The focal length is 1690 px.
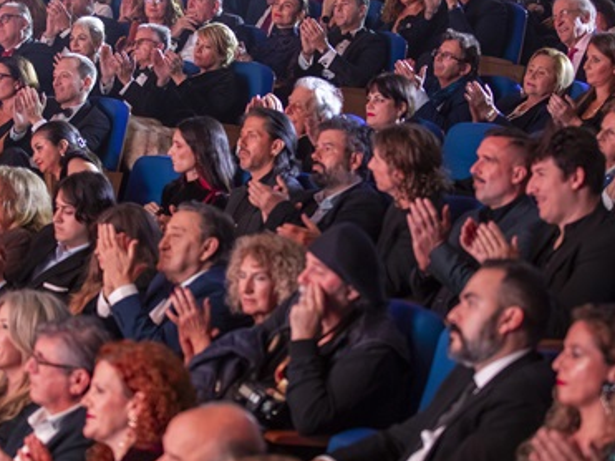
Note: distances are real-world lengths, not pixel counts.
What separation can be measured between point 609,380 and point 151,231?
6.00ft

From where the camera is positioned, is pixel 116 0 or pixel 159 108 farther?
pixel 116 0

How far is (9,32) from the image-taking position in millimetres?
8017

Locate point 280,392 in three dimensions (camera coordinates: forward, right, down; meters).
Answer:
(3.93, -0.06, 0.37)

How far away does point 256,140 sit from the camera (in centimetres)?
535

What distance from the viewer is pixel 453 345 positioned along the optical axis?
3.49 m

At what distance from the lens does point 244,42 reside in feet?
25.8

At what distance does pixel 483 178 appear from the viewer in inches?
180

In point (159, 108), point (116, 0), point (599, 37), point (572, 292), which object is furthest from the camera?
point (116, 0)

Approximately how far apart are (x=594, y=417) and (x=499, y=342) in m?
0.32

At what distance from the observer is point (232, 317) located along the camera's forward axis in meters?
4.42

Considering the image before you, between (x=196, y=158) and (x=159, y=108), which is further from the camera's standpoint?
(x=159, y=108)

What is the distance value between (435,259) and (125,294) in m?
0.88

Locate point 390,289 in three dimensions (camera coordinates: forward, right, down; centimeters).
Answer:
(472, 23, 16)

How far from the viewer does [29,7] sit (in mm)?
8334

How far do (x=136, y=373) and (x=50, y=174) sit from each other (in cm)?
261

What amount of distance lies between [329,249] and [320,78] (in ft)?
9.38

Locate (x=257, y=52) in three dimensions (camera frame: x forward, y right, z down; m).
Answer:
(7.79, -0.23, -0.82)

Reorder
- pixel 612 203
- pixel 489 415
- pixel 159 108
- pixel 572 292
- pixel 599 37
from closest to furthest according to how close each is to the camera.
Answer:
pixel 489 415 < pixel 572 292 < pixel 612 203 < pixel 599 37 < pixel 159 108

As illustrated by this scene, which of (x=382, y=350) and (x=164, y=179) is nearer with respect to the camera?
(x=382, y=350)

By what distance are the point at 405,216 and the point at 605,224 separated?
0.73m

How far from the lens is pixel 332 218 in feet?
16.3

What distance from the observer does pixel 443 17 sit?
24.6ft
